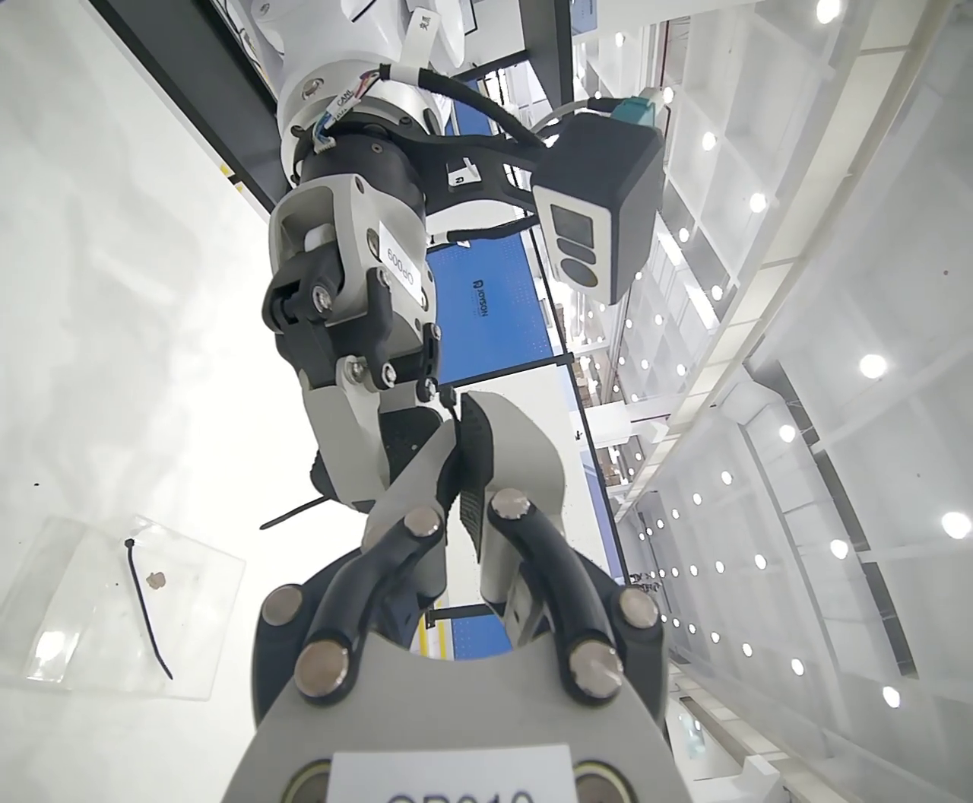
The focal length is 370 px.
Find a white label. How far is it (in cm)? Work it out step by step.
Location: (515, 773)
Edges: (331, 774), (572, 774)
Apparent size = 572 − 331 = 241 px
Physical size ≈ 3.2 cm
Distance = focal length × physical size ÷ apparent size = 370 × 3.2 ÷ 241 = 4.9 cm
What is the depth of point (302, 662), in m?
0.06
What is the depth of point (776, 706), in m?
4.10
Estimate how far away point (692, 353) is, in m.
4.21
